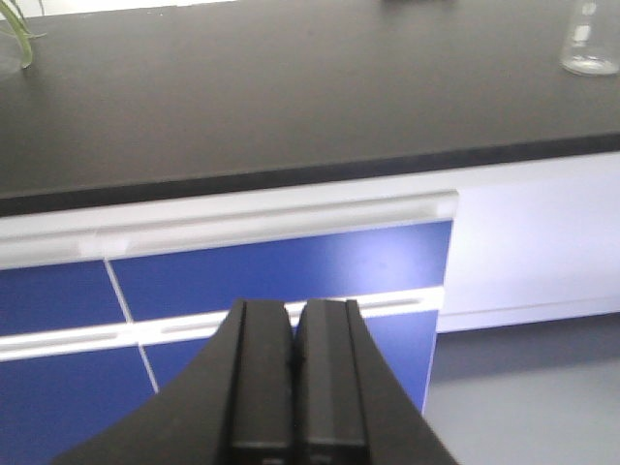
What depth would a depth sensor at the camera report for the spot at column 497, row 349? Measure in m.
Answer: 1.180 meters.
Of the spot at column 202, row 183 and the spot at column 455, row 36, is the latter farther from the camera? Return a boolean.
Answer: True
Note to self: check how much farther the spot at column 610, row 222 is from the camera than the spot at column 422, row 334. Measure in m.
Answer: 0.510 meters.
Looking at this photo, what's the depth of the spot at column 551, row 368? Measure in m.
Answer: 1.125 meters.
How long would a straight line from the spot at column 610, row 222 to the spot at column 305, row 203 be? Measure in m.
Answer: 1.008 meters.
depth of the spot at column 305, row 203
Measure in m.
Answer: 0.470 meters.
